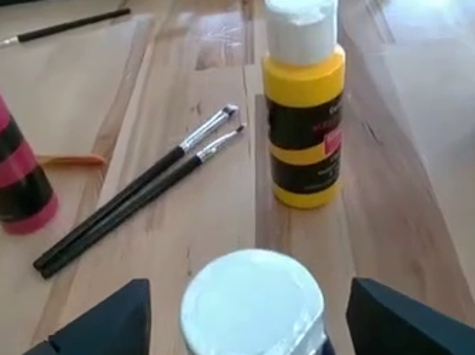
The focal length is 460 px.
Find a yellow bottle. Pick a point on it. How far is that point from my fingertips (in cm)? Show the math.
Where the fingertips would meet: pixel (257, 293), depth ≈ 10.9 cm
Yellow bottle: pixel (304, 64), depth ≈ 17.4 cm
Ahead = object depth - fingertip depth = 17.4 - 10.9 = 6.5 cm
Right of the fingertips ≈ 2.4 cm
Down from the fingertips ≈ -7.5 cm
Straight-line distance = sqrt(ahead^2 + right^2 + down^2) = sqrt(6.5^2 + 2.4^2 + (-7.5)^2) = 10.2 cm
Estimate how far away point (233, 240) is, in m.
0.222
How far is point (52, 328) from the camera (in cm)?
20.4
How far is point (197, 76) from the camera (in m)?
0.329
